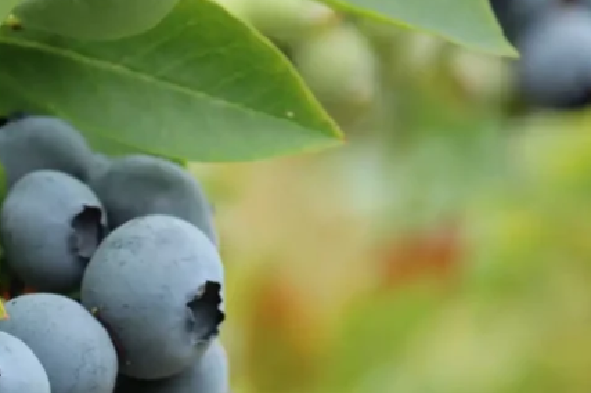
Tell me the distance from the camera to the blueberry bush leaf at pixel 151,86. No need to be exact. 219 mm
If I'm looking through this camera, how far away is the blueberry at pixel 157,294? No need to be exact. 205 mm
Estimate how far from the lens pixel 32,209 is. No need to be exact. 209 mm
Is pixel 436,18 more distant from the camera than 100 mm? Yes
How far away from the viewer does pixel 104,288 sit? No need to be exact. 208 mm
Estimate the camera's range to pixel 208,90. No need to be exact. 219 mm
